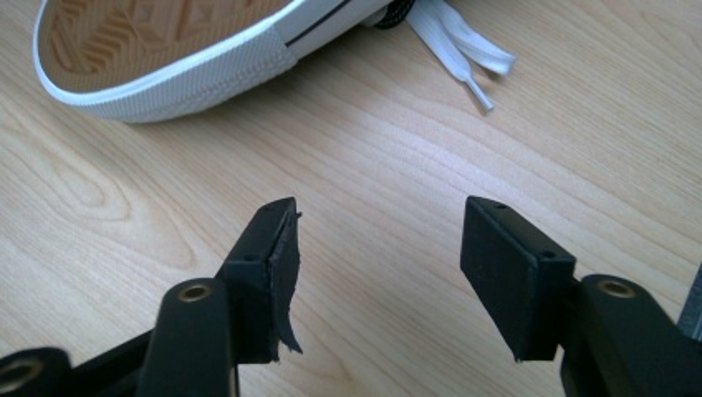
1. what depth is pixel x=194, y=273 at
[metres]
around 0.151 m
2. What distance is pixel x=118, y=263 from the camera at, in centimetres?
around 15.1 cm
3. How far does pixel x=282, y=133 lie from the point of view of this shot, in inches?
around 6.7 in
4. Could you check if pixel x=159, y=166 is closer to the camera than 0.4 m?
yep
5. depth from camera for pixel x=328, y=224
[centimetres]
around 15.8 cm
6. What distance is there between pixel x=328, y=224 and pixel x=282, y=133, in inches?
around 1.9 in
